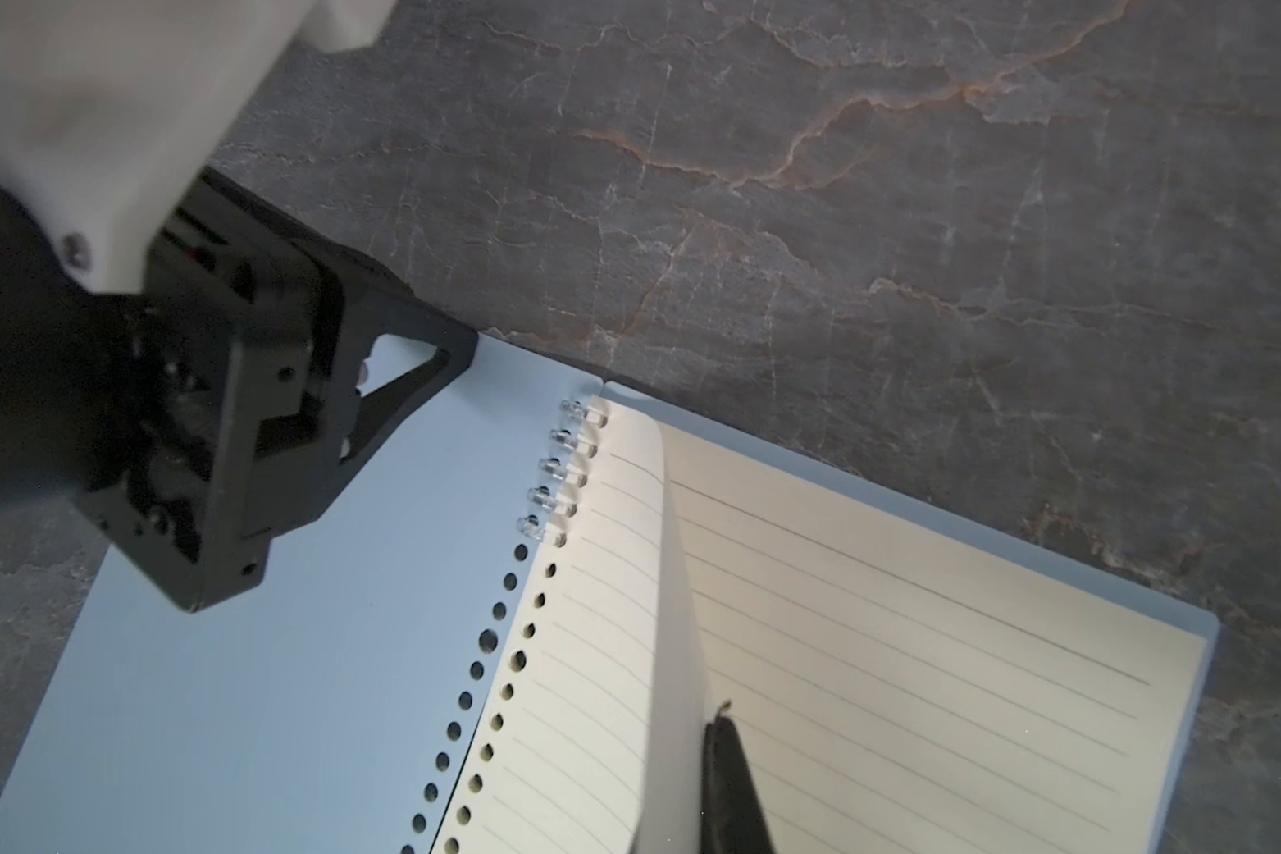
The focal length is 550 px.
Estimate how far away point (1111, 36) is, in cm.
17.0
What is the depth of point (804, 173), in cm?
18.5
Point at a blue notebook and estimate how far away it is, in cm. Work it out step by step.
Position in the image: (402, 740)
Endpoints: (74, 632), (1216, 632)
Size in pixels = 1216 - 74 = 1142 px
True size ≈ 39.5 cm
Distance = focal length * true size / size in pixels = 550 * 39.5 / 1142 = 19.0 cm
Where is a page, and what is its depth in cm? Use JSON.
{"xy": [959, 706], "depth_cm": 15.1}
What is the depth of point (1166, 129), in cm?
16.2
